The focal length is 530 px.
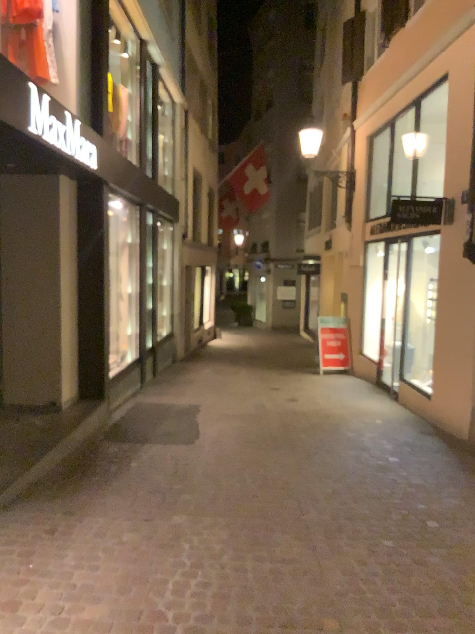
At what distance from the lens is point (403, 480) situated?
14.9 feet

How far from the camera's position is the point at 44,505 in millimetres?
3762

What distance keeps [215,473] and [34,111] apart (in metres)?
3.30

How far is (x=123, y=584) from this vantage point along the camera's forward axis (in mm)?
2836

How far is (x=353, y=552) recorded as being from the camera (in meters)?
3.30

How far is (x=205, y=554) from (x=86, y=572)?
689 mm

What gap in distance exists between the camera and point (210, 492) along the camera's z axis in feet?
13.7

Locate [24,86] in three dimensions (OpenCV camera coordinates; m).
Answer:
(-1.50, -1.58, 3.77)

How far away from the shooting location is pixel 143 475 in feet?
14.8

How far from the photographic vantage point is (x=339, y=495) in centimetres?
421

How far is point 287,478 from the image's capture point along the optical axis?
4.58m

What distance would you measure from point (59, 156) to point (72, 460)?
2.72 m

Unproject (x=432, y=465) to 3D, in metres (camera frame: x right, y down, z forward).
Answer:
(1.82, 1.44, 4.93)

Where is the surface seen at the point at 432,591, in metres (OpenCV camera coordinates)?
(1.06, 1.52, 2.88)

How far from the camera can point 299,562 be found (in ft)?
10.4
